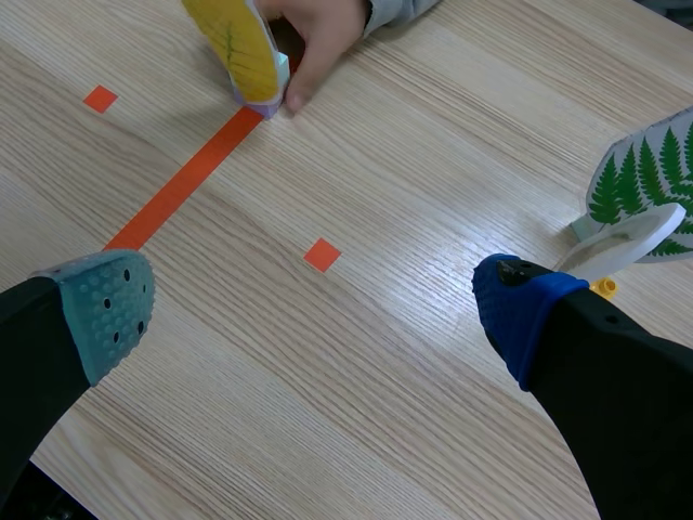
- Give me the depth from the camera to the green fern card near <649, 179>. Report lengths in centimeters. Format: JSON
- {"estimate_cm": 26.1}
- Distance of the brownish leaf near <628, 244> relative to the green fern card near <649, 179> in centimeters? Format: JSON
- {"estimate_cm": 7.4}
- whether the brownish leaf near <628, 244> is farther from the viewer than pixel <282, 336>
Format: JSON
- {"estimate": false}
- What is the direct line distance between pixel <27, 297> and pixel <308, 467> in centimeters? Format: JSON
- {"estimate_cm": 22.2}
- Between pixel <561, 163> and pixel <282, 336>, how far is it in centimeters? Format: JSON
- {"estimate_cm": 26.3}
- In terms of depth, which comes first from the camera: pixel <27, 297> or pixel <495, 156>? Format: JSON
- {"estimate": "pixel <27, 297>"}
